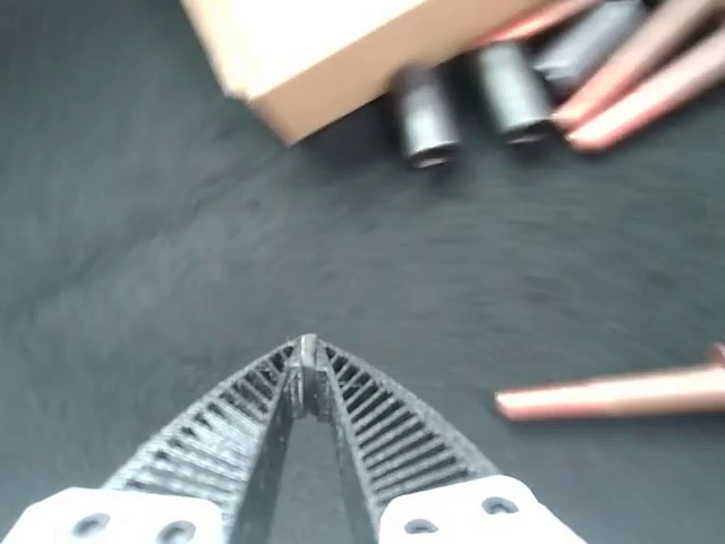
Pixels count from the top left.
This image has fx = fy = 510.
point (555, 399) depth estimate	167 mm.
less depth (point (702, 365) vs point (59, 54))	Point (702, 365).
more distant: point (386, 91) or point (389, 421)	Point (386, 91).
point (702, 365) to point (555, 399) straight line	47 mm.
estimated depth of point (453, 303)	183 mm.
depth reading for point (291, 518)	180 mm.
spatial distance point (59, 54) to point (291, 518)	225 mm.
